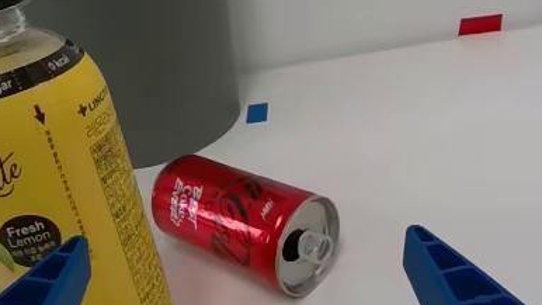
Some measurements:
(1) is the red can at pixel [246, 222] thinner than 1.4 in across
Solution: No.
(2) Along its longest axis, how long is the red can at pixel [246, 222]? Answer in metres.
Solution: 0.114 m.
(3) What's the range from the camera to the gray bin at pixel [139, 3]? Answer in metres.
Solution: 0.392 m.
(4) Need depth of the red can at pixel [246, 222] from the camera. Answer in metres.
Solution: 0.283 m.
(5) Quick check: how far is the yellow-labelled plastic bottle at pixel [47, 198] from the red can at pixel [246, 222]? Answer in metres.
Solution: 0.135 m.
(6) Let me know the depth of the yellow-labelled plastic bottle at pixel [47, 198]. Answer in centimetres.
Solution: 16.8 cm.
